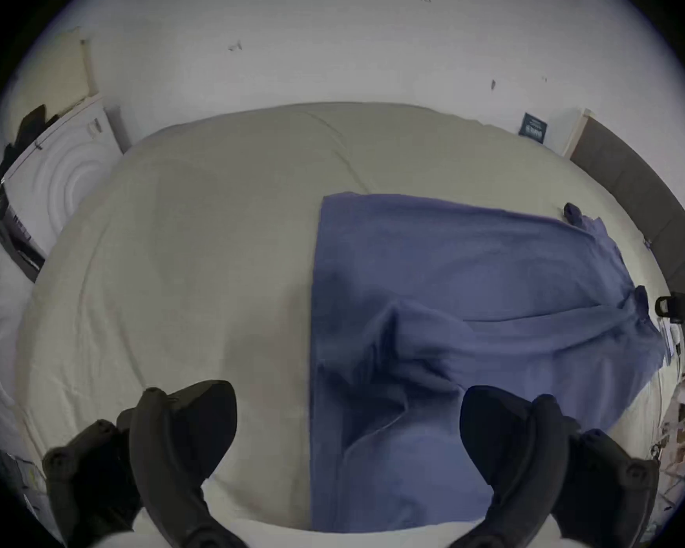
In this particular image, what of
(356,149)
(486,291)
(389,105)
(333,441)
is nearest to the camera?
(333,441)

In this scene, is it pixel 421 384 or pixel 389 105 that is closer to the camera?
pixel 421 384

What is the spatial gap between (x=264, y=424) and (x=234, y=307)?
3.63 inches

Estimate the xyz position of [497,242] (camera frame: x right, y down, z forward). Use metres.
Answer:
(0.168, -0.036, 0.202)

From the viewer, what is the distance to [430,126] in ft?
1.513

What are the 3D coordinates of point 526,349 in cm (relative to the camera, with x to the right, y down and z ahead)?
(15.0, 6.0, 13.3)

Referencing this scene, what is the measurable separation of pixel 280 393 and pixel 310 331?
0.049 m

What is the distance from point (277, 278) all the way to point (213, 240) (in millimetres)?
92

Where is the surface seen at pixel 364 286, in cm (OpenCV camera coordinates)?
(1.7, 1.0, 17.4)

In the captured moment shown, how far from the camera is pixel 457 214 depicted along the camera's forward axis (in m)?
0.226

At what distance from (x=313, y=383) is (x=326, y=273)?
8.7cm

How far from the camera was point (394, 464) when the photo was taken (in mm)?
102

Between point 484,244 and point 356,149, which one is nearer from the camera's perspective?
point 484,244

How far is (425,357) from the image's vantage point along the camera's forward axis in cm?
13.9

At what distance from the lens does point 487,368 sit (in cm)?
13.0

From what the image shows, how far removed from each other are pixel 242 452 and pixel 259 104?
94.8 centimetres

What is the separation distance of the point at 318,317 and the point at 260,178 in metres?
0.216

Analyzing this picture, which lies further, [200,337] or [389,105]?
[389,105]

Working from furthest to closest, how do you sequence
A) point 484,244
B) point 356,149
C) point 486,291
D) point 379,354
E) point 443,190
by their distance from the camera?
point 356,149 → point 443,190 → point 484,244 → point 486,291 → point 379,354

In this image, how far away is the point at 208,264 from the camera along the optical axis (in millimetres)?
189

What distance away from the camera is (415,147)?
353 millimetres

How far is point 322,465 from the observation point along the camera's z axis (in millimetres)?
103

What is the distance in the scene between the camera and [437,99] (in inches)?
25.04
